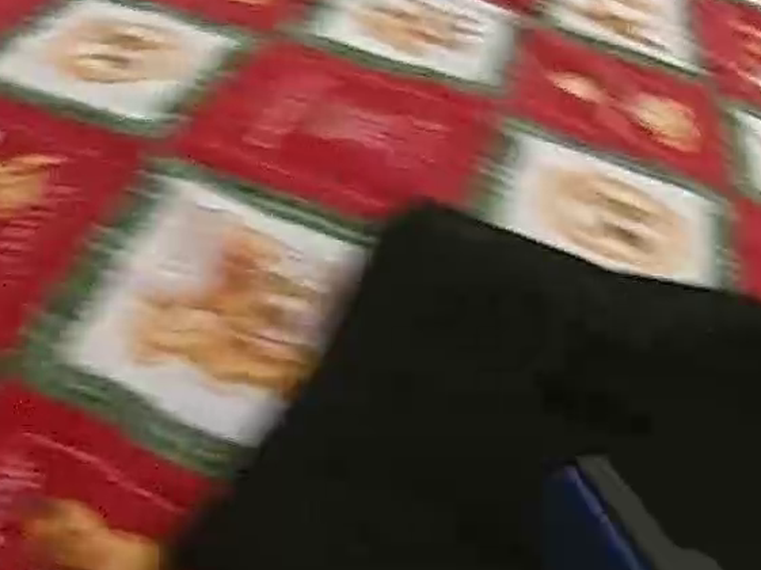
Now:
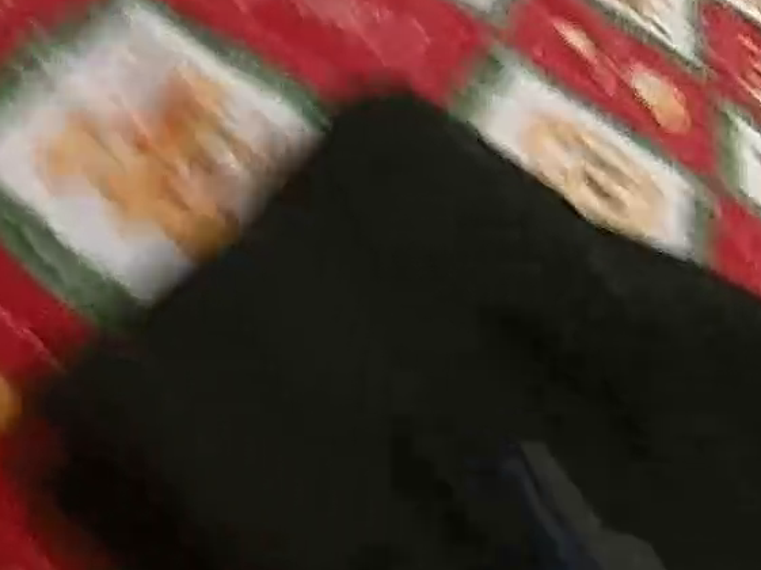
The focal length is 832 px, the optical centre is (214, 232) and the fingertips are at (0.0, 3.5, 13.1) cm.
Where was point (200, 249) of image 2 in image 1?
[287, 388]
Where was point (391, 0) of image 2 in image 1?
[400, 103]
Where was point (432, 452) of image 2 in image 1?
[509, 527]
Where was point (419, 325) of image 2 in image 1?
[481, 418]
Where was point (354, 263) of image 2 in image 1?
[415, 378]
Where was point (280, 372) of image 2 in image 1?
[371, 490]
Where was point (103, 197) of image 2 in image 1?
[190, 362]
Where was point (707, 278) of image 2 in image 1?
[736, 300]
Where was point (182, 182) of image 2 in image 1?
[256, 332]
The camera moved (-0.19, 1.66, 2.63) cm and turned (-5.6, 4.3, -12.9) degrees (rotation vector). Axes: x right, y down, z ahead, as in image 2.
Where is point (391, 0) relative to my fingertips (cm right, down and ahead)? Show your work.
In image 1: (400, 103)
Lens distortion: too large to triangulate
Depth ~ 27.3 cm
Right of the camera ~ 6.1 cm
Down from the camera ~ -8.0 cm
From the fingertips = (right, down, depth) - fingertips = (6.1, -8.0, 27.3) - (0.0, 3.5, 13.1) = (6.1, -11.5, 14.2) cm
Would closing now pinch that exact spot? no
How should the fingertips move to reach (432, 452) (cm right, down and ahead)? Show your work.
In image 1: (509, 527)
Lens distortion: too large to triangulate
Depth ~ 13.8 cm
Right of the camera ~ 3.8 cm
Down from the camera ~ 3.8 cm
From the fingertips = (right, down, depth) - fingertips = (3.8, 3.8, 13.8) - (0.0, 3.5, 13.1) = (3.8, 0.3, 0.7) cm
Would closing now pinch that exact spot? maybe
